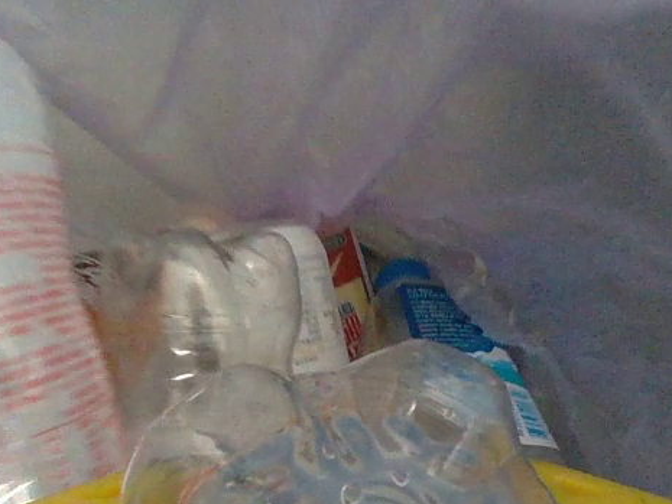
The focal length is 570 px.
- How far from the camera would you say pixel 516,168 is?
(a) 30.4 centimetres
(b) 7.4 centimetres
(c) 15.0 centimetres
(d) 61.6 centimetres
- c
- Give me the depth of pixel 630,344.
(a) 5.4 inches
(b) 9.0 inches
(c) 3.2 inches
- a
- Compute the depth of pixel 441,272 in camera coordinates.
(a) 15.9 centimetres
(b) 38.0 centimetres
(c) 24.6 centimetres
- c
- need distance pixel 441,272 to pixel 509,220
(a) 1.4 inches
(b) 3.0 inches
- b
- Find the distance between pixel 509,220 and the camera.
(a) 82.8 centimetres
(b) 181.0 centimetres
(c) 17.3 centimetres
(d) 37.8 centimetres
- c
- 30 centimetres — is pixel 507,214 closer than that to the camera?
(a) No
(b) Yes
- b
